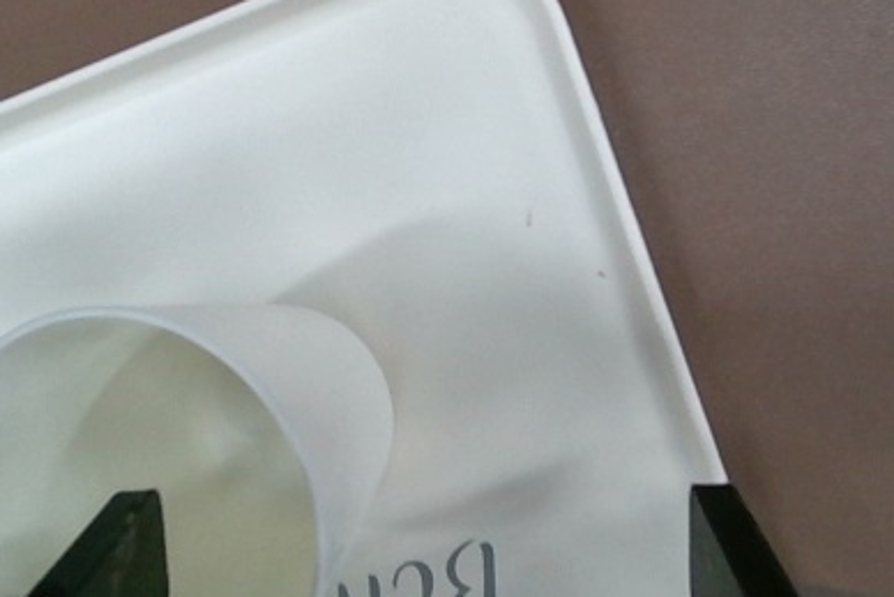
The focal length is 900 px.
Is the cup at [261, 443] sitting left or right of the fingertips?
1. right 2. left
2
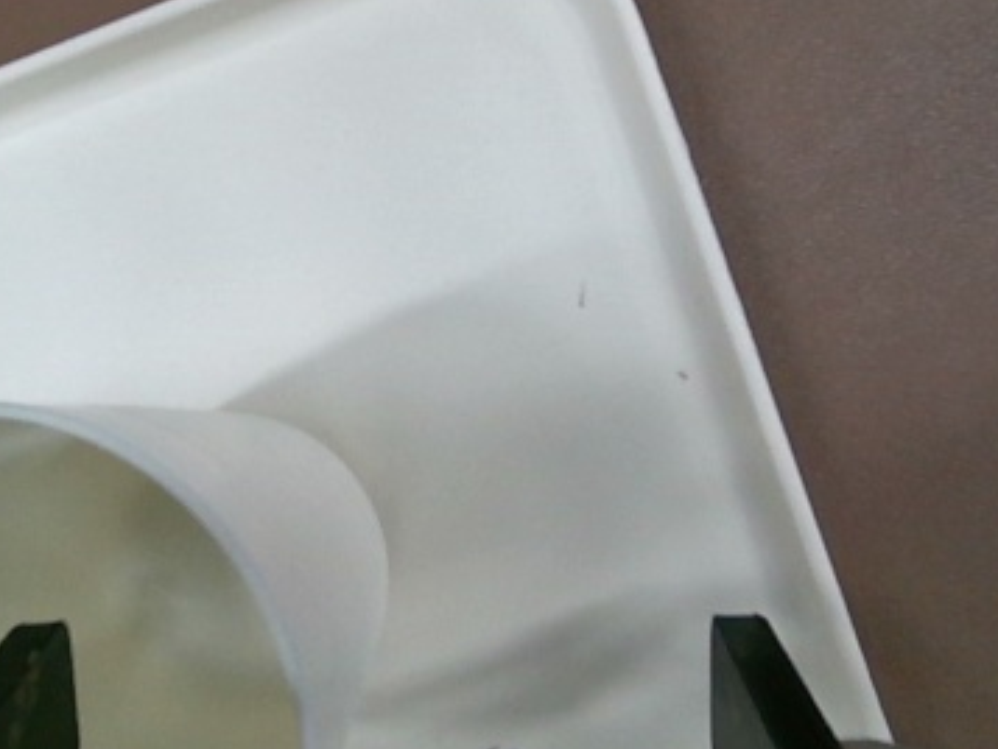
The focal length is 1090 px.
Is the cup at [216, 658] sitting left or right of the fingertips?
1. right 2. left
2
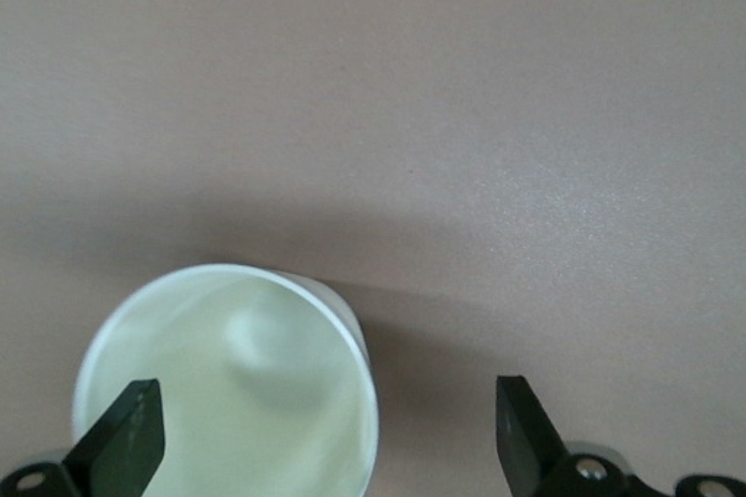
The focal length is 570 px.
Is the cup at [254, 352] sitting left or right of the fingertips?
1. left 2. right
1
